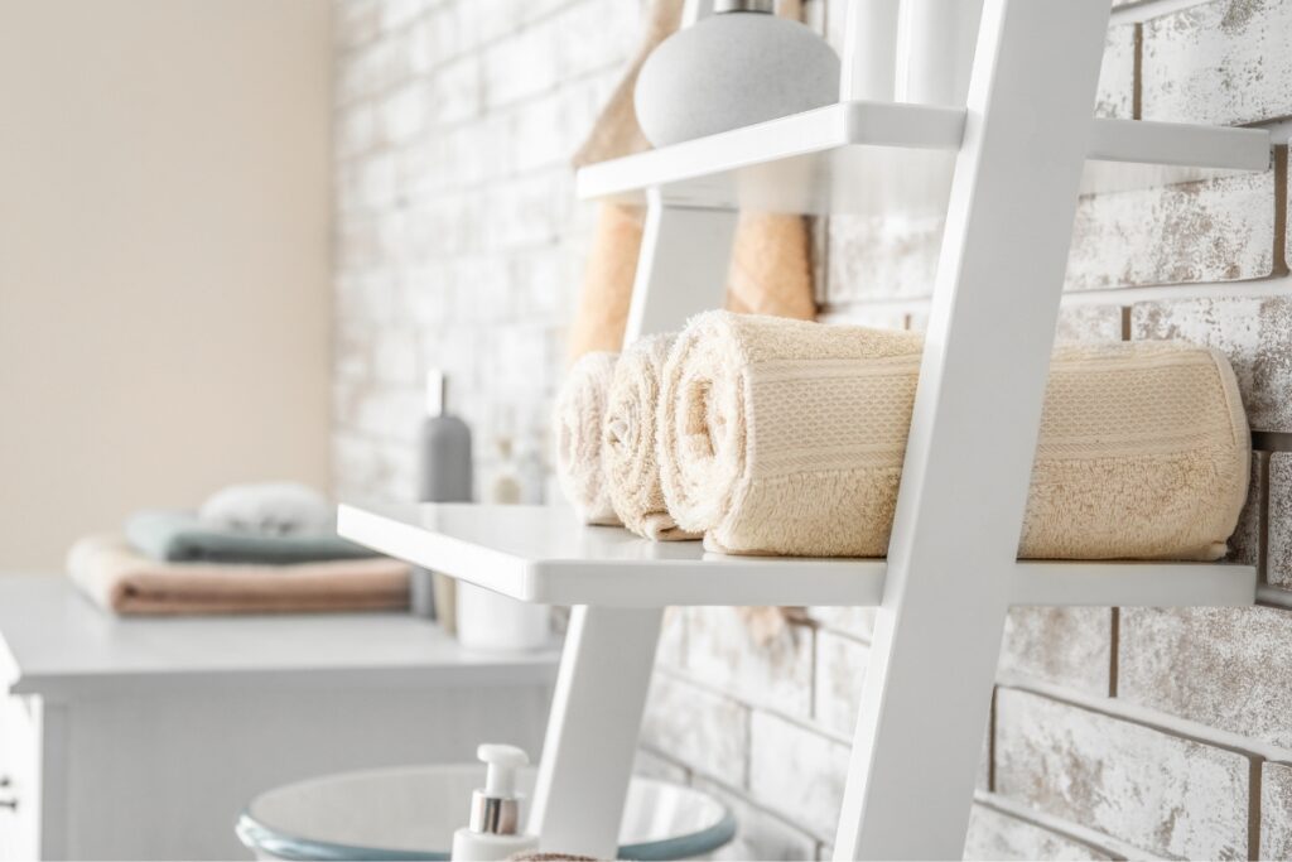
Measure the straight-line distance from the pink folded towel at (230, 584) to the cream folded towel at (851, 425). (Unit: centimetres) A rough figure will do. Spell it out. -> one hundred ten centimetres
Which is further into the scene, the teal folded towel at (229, 543) or the white folded towel at (584, 437)? -> the teal folded towel
How far would I have to move to get from the gray bottle at (438, 475) to the spot at pixel (753, 733) in a straight line? (Unit: centimetres) A rough figure will do. Spell it out. -> forty-eight centimetres
Tell me how far into the scene the cream folded towel at (851, 425) sits, measured from the camera. (Unit: centimetres) A rough figure will do. Spell it out. -> one hundred thirty-nine centimetres
distance camera the spot at pixel (745, 626)
(Unit: centimetres) A rough figure will do. Spell it out. -> two hundred one centimetres
How far back from the lens is the pink folded towel at (230, 584)? (Unit: centimetres) A rough figure will do. Spell it out. -> two hundred thirty-five centimetres
Is the gray bottle at (438, 475) out past 100 centimetres from the camera? -> yes
